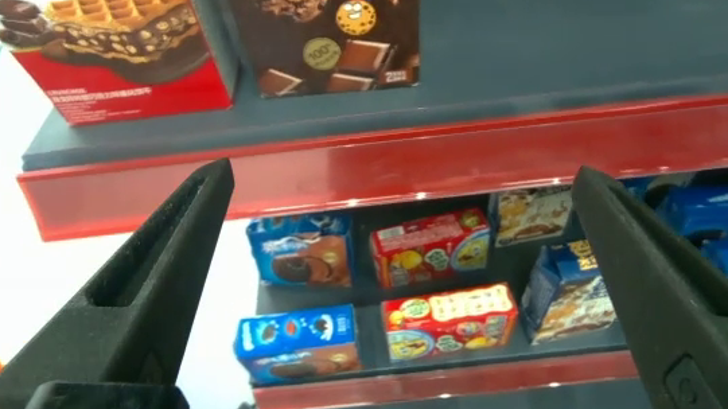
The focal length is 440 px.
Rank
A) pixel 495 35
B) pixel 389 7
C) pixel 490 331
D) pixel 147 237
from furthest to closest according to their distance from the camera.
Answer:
1. pixel 490 331
2. pixel 495 35
3. pixel 389 7
4. pixel 147 237

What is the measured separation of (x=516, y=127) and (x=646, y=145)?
7.3cm

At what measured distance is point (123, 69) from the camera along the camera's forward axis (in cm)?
22.0

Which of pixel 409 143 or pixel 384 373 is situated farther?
pixel 384 373

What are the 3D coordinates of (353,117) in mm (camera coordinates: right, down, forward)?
(-5, -45, 230)

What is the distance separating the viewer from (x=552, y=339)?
0.545 metres

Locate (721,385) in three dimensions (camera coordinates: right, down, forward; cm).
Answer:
(5.9, 3.0, 7.1)

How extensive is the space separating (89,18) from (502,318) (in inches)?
18.57

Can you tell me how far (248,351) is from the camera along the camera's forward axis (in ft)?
1.603

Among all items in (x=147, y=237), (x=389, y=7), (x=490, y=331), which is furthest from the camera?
(x=490, y=331)

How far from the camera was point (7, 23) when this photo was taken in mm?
196

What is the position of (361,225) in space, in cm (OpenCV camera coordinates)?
(-0.3, 3.0, 62.3)

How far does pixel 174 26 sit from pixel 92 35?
0.125ft

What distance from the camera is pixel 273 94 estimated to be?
0.798 ft

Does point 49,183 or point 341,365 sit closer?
point 49,183

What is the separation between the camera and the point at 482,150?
231 millimetres

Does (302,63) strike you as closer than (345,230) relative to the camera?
Yes

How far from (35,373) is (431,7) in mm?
294

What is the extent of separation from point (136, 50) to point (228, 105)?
51mm

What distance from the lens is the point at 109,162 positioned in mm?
234

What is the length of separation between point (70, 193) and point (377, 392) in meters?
0.430

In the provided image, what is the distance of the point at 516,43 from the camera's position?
0.261 meters

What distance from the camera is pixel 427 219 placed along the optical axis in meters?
0.590
